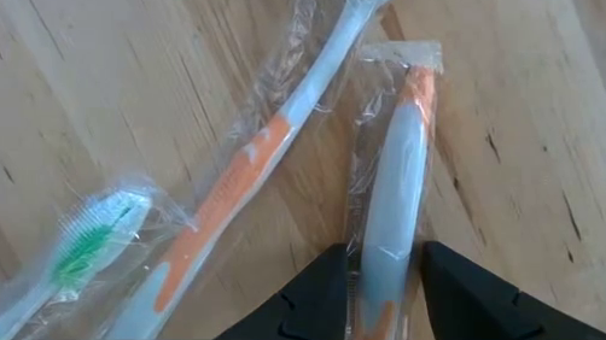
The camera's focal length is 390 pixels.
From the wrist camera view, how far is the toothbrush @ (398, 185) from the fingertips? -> 24 mm.
